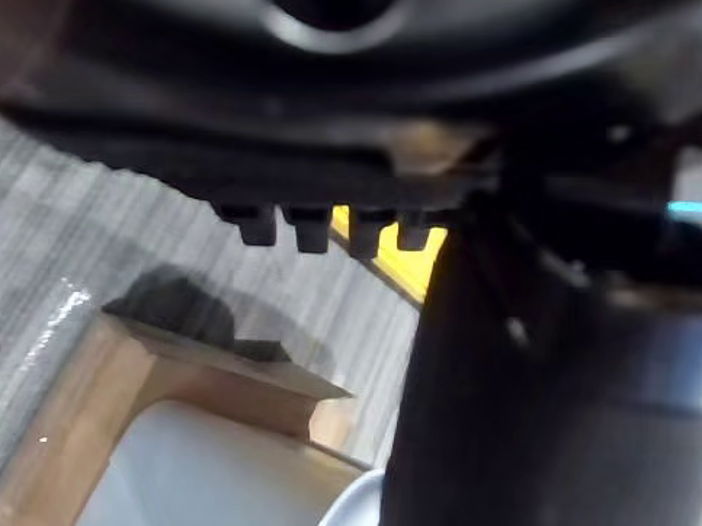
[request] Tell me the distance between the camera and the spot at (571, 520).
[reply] 1.8 in.
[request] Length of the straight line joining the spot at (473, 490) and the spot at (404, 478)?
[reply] 0.4 in.
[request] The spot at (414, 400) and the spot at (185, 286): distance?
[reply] 28.7 in.
